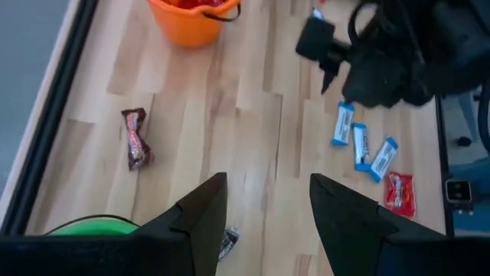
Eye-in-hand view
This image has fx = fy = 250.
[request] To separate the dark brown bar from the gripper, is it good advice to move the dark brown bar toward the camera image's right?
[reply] No
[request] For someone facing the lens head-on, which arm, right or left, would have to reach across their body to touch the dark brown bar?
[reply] Left
